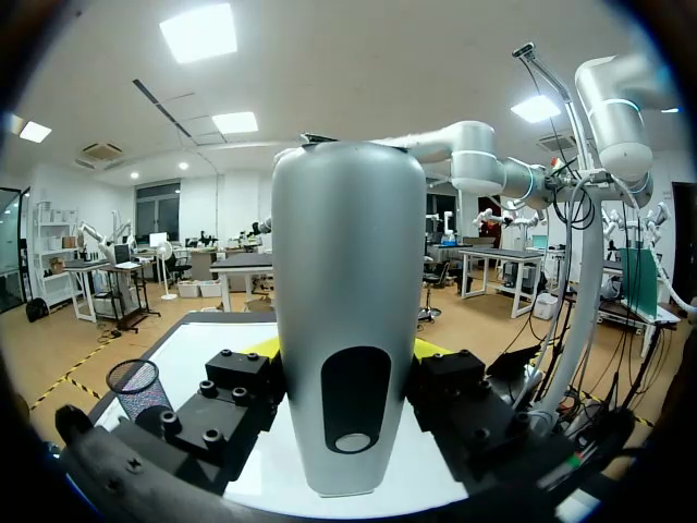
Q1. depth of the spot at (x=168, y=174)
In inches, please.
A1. 155.5 inches

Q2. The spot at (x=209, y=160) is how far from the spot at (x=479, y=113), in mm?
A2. 4767 millimeters

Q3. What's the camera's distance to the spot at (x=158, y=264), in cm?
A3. 379.5 centimeters

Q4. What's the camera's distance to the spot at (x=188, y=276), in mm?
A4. 4045 millimeters

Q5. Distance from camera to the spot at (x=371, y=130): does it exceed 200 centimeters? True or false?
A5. true

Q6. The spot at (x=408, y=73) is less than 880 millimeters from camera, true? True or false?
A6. false

